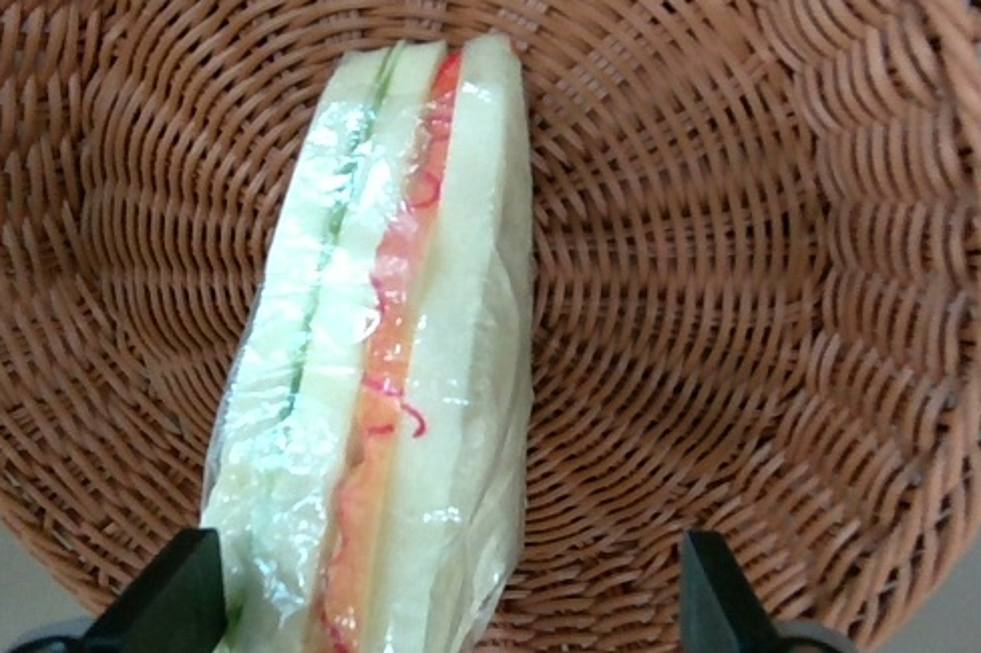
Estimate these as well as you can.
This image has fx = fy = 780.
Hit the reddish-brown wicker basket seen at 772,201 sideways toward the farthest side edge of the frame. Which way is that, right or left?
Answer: Left.
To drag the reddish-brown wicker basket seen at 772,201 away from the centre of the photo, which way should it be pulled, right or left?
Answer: Right.
